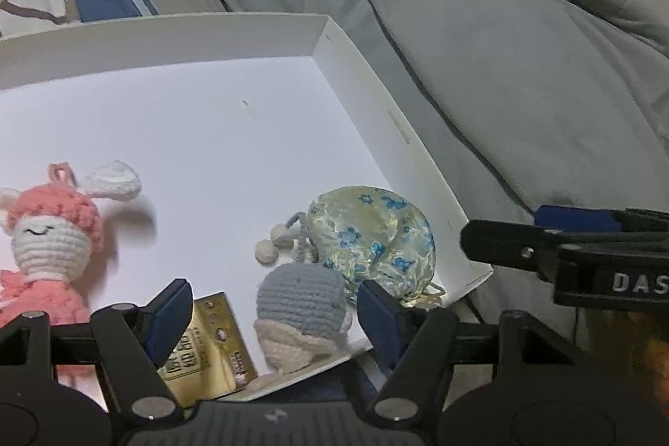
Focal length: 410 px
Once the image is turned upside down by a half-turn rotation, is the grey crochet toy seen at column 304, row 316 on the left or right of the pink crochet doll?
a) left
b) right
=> a) left
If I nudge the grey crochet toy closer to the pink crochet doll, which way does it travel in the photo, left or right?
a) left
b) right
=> a) left
